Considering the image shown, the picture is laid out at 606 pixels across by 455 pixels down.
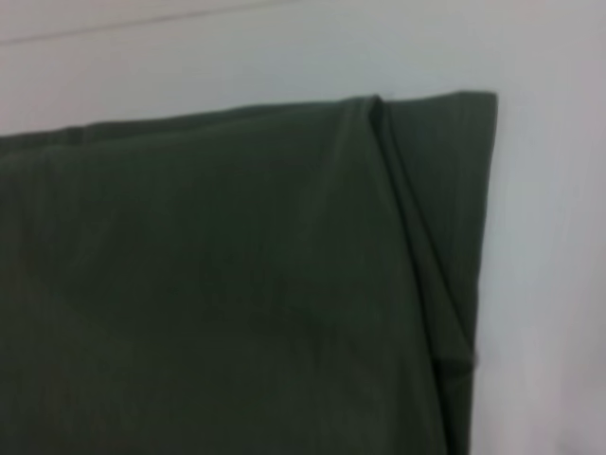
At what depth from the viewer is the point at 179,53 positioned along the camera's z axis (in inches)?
15.97

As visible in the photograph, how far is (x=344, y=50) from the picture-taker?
0.351 m

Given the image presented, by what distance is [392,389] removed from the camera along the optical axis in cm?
26.8

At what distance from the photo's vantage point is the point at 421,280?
28.0 cm

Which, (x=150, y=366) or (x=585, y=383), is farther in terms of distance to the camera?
(x=150, y=366)

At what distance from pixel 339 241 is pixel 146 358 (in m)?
0.129

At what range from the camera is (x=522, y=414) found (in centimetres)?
24.7

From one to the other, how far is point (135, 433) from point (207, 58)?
242mm

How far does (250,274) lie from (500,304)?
0.132 metres

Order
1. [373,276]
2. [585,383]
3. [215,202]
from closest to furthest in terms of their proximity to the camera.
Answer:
[585,383] → [373,276] → [215,202]

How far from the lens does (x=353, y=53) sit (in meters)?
0.347

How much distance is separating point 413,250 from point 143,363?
16.3cm

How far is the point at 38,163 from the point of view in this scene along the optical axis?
421mm

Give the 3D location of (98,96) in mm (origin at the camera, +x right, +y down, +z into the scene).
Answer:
(-154, -97, 423)

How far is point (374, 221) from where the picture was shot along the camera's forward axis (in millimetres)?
300

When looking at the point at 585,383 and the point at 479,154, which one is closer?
the point at 585,383

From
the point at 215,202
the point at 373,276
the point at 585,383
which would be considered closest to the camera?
the point at 585,383

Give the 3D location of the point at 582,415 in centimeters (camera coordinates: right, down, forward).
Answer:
(11.3, 7.7, 23.8)

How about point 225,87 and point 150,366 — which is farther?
point 225,87

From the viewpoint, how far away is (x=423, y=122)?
1.023 ft

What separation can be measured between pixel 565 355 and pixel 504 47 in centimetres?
16.4

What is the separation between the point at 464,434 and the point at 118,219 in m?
0.243

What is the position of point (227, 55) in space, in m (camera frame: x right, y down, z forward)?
(-0.054, -0.116, 0.387)
